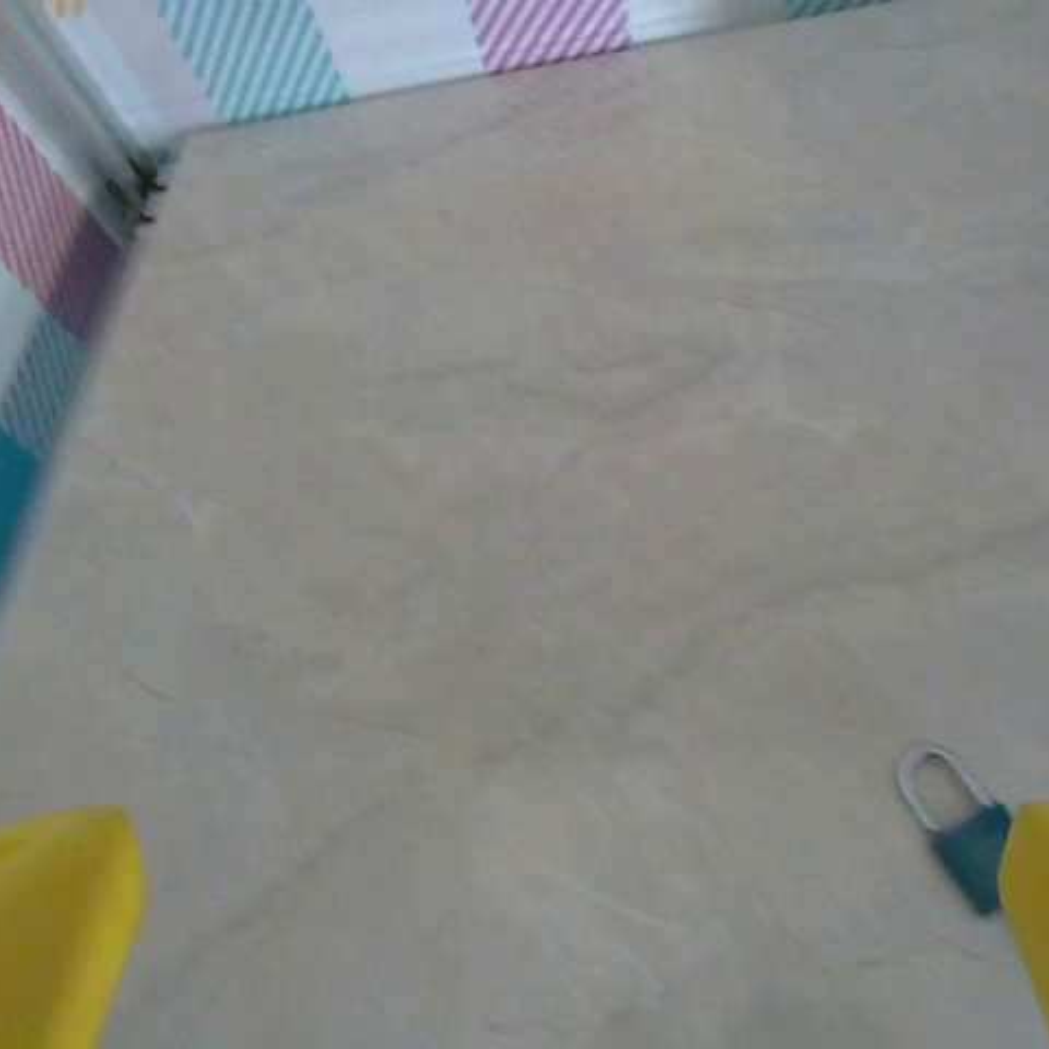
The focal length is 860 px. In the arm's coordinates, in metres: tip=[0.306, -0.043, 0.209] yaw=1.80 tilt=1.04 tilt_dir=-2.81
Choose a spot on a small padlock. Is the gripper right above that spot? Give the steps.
Small padlock: pixel (967, 846)
Going straight down, the gripper lands at: (683, 995)
Gap right in the image: about 0.087 m
Gap up in the image: about 0.036 m
Image right, in the arm's axes = (cos(yaw), sin(yaw)) = (cos(1.80), sin(1.80)) = (-0.227, 0.974)
Image up, in the arm's axes = (-sin(yaw), cos(yaw)) = (-0.974, -0.227)
Move = gap right * image right + gap up * image up = 0.087 * (-0.227, 0.974) + 0.036 * (-0.974, -0.227) = (-0.055, 0.077) m
Target = tip + move = (0.306, -0.043) + (-0.055, 0.077) = (0.251, 0.034) m
Length of the move = sqrt((-0.055)^2 + 0.077^2) = 0.095 m
Lined up (within 0.02 m)? 0.095 >= 0.02, so no
